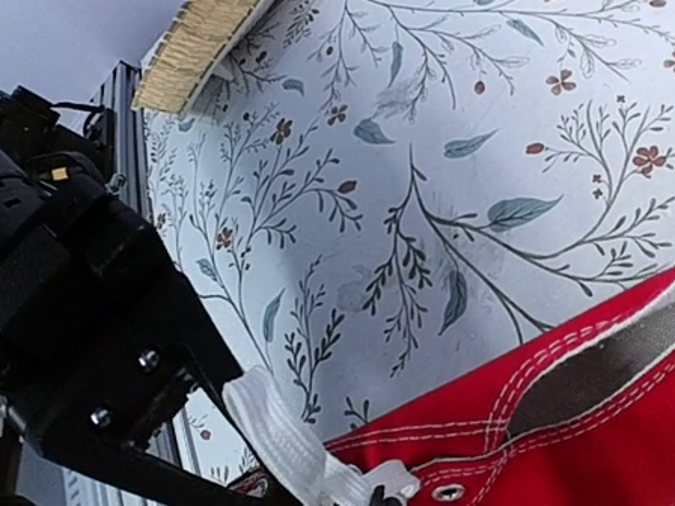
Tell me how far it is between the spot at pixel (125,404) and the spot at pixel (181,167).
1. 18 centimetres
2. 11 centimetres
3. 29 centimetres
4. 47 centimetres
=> 3
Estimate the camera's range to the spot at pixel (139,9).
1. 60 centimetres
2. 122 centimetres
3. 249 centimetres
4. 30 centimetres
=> 1
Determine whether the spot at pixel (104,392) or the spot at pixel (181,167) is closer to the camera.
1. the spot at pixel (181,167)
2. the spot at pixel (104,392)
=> 2
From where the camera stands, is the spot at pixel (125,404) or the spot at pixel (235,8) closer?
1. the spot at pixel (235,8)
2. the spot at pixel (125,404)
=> 2
